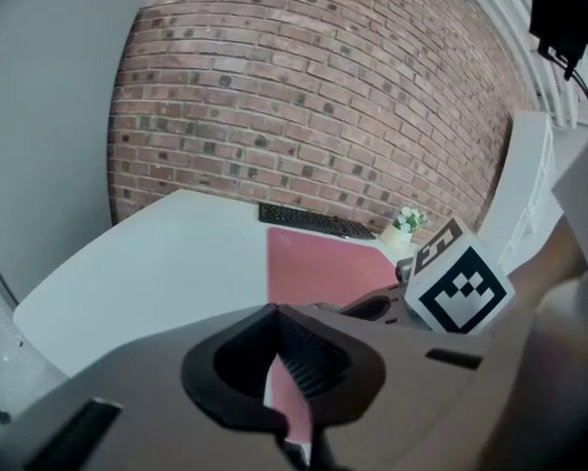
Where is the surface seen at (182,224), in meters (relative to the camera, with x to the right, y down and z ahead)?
(-0.263, -0.023, 0.345)

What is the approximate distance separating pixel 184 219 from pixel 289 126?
0.44 metres

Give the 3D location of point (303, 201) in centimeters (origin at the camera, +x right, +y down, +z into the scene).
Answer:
(3.8, -13.2, 64.5)

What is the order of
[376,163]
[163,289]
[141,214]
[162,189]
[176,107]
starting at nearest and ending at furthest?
1. [163,289]
2. [141,214]
3. [176,107]
4. [162,189]
5. [376,163]

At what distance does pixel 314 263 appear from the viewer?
378 mm

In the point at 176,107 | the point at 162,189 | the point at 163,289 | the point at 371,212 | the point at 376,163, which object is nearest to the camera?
the point at 163,289

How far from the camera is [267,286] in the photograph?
27.7cm

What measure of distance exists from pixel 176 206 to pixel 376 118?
0.76 meters

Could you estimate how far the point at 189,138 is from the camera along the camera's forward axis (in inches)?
17.97

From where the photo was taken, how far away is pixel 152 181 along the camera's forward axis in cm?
49.6

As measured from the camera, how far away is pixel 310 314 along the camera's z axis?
94 millimetres

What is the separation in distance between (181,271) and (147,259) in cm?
7.0

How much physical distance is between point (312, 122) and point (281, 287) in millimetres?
533

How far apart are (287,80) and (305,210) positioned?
478 mm

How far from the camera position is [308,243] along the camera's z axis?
0.46 meters

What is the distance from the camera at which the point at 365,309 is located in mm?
194

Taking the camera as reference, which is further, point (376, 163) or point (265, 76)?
point (376, 163)

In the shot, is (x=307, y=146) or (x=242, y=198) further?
(x=242, y=198)

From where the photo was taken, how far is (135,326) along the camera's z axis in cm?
13.5

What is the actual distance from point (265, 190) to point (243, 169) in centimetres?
11.2

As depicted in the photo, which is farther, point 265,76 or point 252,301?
point 265,76

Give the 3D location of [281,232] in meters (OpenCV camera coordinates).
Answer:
(-0.035, -0.008, 0.465)

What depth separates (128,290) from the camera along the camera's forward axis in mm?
164
